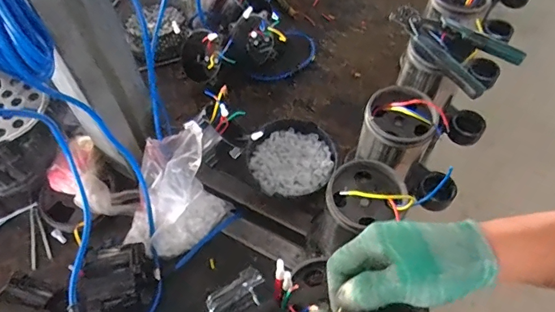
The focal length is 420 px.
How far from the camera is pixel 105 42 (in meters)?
0.492

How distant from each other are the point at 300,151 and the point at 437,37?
26.7cm

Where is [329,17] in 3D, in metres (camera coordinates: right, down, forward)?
(0.111, -0.297, 0.905)

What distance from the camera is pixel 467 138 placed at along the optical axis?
69.0cm

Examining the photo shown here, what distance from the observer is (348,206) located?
0.489 m

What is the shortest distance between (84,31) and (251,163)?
1.042 ft

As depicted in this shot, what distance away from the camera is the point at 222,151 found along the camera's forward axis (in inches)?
26.92

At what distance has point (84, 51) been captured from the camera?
1.551 feet

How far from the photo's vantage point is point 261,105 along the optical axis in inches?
30.88

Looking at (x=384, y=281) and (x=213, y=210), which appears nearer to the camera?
(x=384, y=281)

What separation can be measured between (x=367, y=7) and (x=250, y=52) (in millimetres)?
285

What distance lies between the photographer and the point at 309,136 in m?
0.698

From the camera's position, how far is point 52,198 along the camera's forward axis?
65.2 cm

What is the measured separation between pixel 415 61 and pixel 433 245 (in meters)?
0.336

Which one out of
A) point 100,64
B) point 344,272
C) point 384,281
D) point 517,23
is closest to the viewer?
point 384,281

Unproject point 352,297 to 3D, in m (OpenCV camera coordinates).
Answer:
(0.061, 0.114, 0.340)

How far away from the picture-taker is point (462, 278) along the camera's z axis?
31.6 centimetres

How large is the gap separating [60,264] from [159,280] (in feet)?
0.508

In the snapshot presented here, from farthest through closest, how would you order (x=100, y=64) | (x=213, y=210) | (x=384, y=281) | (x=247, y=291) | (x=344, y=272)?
(x=213, y=210), (x=100, y=64), (x=247, y=291), (x=344, y=272), (x=384, y=281)

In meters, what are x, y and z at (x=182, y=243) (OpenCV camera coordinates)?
(-0.139, 0.128, 0.619)

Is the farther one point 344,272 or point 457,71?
point 457,71

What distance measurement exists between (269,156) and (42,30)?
0.394 metres

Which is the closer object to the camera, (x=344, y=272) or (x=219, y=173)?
(x=344, y=272)
